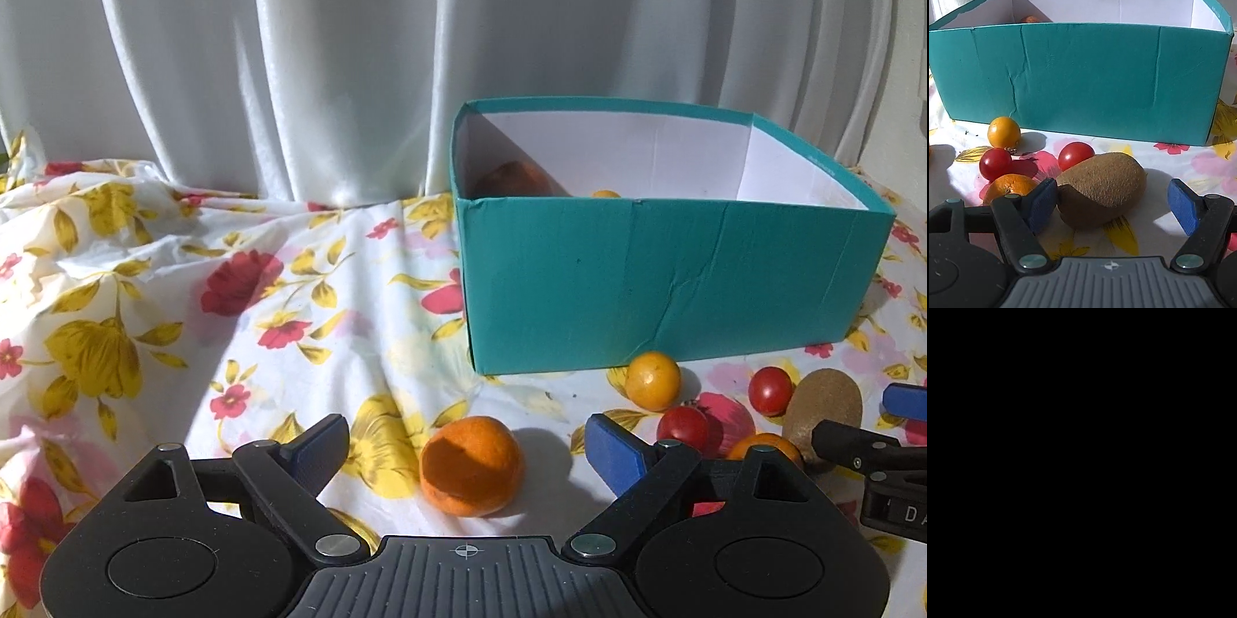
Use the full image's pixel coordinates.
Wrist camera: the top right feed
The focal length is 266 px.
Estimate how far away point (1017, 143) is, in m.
0.232
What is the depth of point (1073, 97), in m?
0.222
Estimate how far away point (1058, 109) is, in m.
0.233
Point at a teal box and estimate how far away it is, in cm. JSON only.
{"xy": [1079, 79], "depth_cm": 21.0}
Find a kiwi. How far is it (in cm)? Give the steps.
Pixel: (1103, 189)
Edges: (1058, 211), (1142, 167)
Size in the image = sqrt((1142 - 1058)^2 + (211 - 167)^2) = 95 px
Actual size: about 6.3 cm
Distance = focal length * actual size / size in the image = 266 * 6.3 / 95 = 17.6 cm
